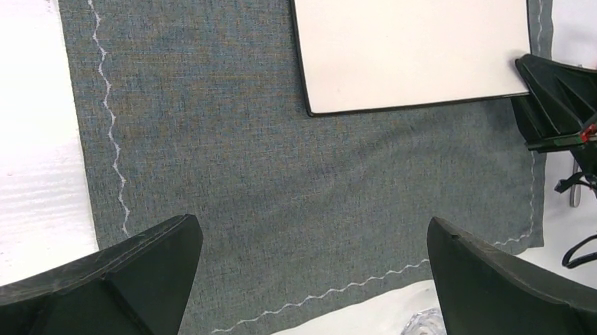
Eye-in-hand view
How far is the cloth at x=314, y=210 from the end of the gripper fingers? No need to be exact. 20 centimeters.
